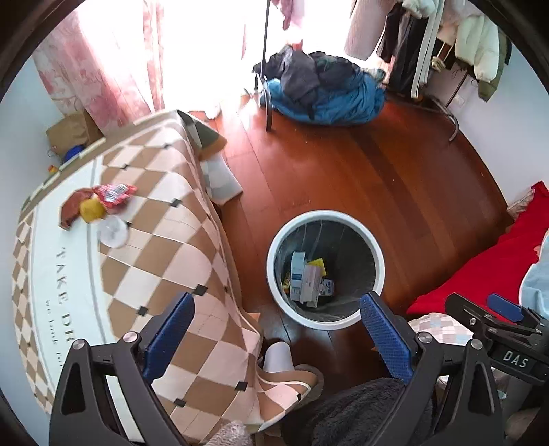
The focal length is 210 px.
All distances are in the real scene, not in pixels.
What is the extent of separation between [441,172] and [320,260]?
979 mm

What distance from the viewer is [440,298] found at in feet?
1.462

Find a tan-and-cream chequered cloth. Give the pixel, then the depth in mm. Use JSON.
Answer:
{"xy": [165, 192], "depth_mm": 262}

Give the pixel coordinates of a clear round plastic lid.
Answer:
(113, 233)

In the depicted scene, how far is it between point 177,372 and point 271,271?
0.832 ft

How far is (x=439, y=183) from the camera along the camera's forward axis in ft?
2.848

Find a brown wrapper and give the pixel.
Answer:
[70,209]

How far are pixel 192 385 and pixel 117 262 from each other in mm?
182

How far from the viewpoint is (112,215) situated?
0.806 feet

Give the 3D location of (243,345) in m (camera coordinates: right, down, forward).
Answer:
(-0.040, 0.139, 0.231)

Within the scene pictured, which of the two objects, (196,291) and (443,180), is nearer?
(196,291)

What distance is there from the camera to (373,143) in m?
0.922

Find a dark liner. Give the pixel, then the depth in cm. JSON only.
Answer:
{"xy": [349, 260], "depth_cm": 53.0}

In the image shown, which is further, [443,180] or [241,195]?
[443,180]

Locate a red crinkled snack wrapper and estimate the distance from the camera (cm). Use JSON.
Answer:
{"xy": [113, 194], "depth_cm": 22.0}

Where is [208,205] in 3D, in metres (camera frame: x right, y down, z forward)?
(-0.132, -0.054, 0.399)

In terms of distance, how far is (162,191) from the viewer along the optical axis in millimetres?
263

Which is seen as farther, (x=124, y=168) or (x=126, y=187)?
(x=124, y=168)

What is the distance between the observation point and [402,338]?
6.6cm

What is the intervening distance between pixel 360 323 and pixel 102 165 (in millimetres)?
816

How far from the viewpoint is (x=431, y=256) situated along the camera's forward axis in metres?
0.713

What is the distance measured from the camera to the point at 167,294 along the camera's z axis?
0.703 ft
